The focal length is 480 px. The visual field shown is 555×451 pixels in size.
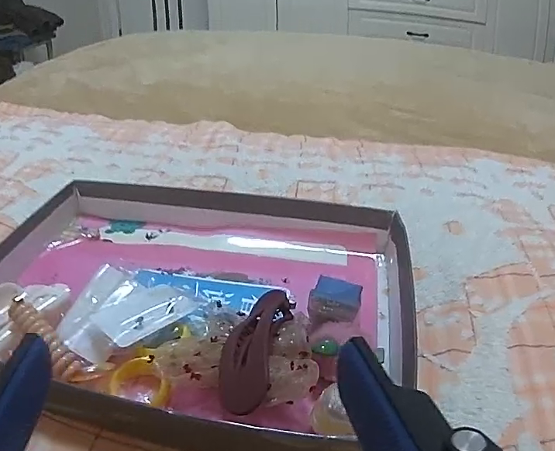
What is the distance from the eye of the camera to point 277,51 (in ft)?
4.146

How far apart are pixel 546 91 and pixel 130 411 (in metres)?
1.273

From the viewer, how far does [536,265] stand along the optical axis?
0.382m

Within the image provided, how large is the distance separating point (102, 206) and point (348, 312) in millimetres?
264

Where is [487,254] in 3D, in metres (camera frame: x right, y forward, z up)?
(0.189, 0.395, -0.026)

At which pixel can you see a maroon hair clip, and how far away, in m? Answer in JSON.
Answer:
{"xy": [253, 352], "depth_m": 0.258}

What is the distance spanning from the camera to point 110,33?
3.177 meters

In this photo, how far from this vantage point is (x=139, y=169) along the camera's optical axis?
1.732ft

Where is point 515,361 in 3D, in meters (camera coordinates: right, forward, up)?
(0.167, 0.290, -0.091)

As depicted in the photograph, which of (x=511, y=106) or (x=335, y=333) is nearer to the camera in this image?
(x=335, y=333)

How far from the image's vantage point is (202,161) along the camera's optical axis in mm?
547

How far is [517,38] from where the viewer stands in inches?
91.08

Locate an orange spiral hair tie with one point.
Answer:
(51, 333)

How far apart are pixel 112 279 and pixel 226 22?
2536mm

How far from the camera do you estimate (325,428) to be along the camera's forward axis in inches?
8.99

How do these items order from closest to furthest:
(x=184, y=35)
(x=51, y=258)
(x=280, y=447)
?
1. (x=280, y=447)
2. (x=51, y=258)
3. (x=184, y=35)

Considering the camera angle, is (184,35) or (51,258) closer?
(51,258)

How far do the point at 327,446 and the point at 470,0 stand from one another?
2670 millimetres

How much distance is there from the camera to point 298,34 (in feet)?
5.136
